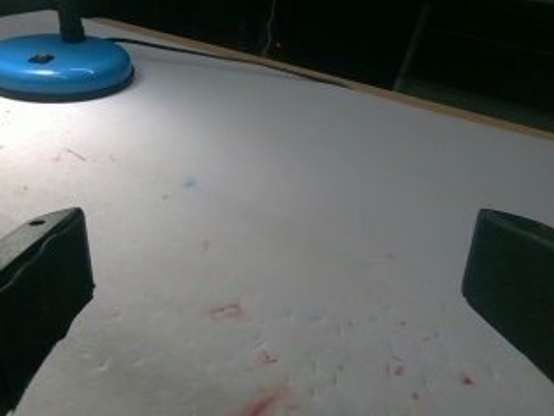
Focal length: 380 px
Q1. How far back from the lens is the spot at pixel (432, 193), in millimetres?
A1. 279 mm

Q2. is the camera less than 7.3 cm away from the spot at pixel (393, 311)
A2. no

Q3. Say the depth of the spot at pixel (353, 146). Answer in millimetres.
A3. 324 mm

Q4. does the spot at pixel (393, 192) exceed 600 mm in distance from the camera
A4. no

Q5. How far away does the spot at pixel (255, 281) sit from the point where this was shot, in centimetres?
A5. 18.5 cm

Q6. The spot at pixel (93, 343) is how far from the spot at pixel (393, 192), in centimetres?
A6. 21.1 cm

